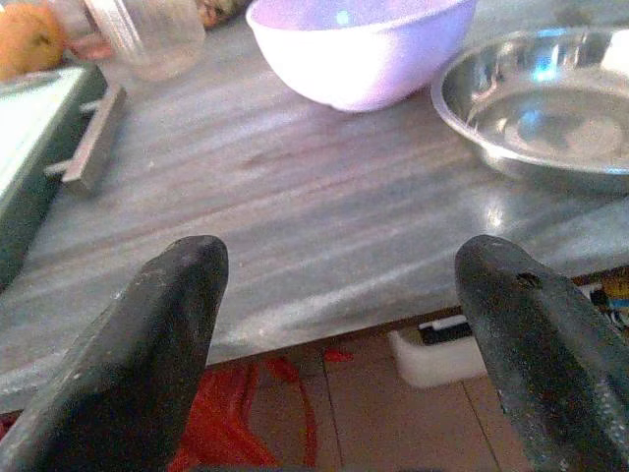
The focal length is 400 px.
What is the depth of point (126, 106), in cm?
32.4
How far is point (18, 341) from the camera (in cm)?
16.9
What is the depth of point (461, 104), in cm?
21.1
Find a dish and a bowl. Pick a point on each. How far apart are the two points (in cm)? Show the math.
Dish: pixel (546, 113), depth ≈ 20.9 cm
Bowl: pixel (358, 44), depth ≈ 18.8 cm
Gap across the image ≈ 10.6 cm
Depth gap = 20.9 - 18.8 = 2.1 cm
Straight-line distance = sqrt(gap across the image^2 + depth gap^2) = sqrt(10.6^2 + 2.1^2) = 10.8 cm
